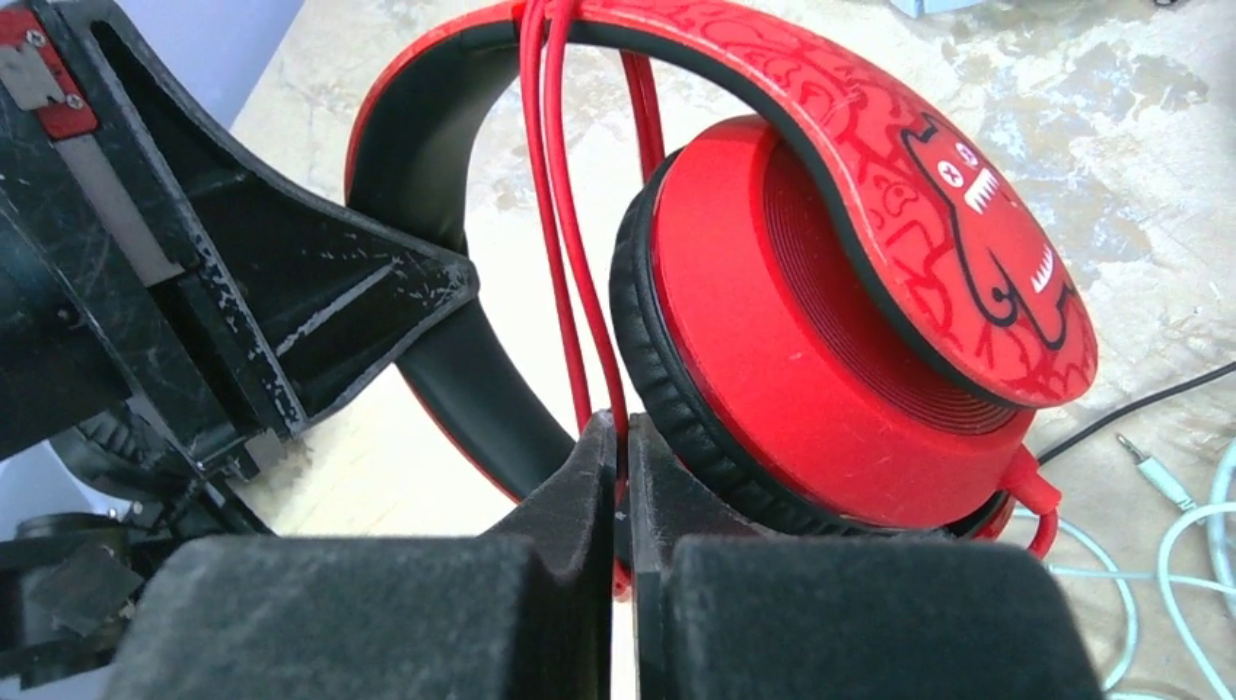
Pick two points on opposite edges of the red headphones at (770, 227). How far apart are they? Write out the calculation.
Real size ≈ 7.5 cm
Endpoints: (647, 409), (879, 69)
Size in the image = √((879 − 647)² + (409 − 69)²) = 412 px
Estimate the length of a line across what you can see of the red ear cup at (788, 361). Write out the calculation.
Real size ≈ 8.1 cm
Endpoints: (637, 197), (939, 525)
Size in the image = √((939 − 637)² + (525 − 197)²) = 446 px
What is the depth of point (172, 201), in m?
0.13
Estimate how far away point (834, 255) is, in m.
0.11
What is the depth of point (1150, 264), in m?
0.31
